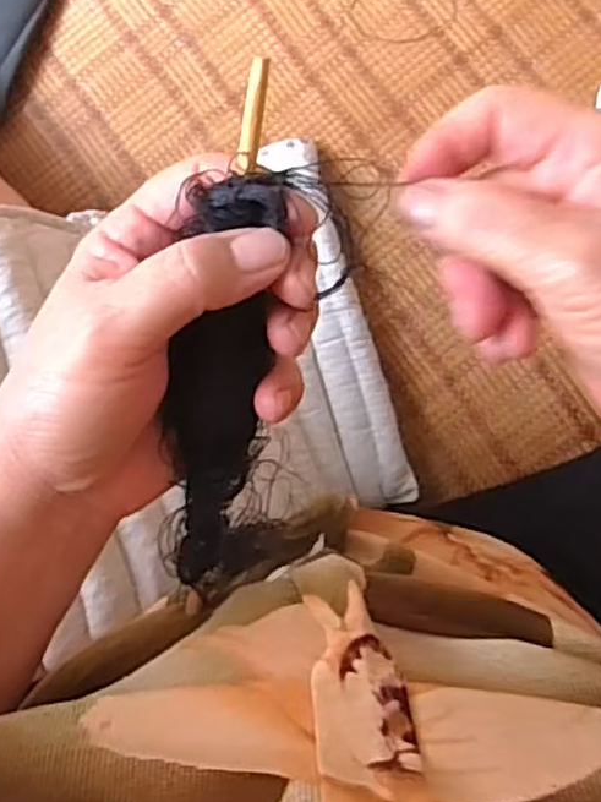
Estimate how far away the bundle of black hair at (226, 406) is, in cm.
25.3
